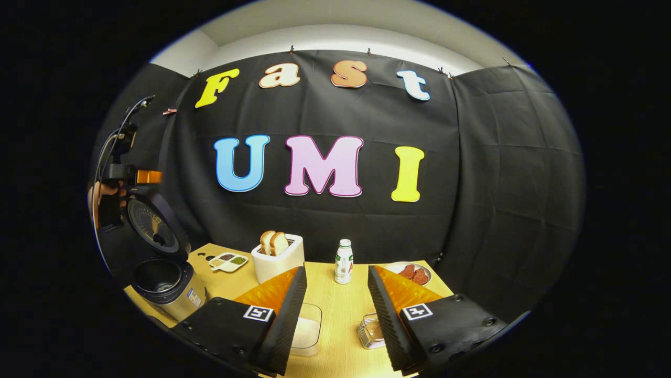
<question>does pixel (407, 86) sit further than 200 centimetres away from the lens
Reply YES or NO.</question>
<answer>NO</answer>
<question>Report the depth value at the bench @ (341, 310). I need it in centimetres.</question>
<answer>40.4</answer>
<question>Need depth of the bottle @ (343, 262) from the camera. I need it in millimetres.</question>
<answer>540</answer>
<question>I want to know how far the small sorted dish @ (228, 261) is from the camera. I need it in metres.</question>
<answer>0.573</answer>
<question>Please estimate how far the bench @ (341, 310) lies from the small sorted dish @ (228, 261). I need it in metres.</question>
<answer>0.522</answer>
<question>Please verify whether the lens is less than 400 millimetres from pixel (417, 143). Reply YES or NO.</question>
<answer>NO</answer>
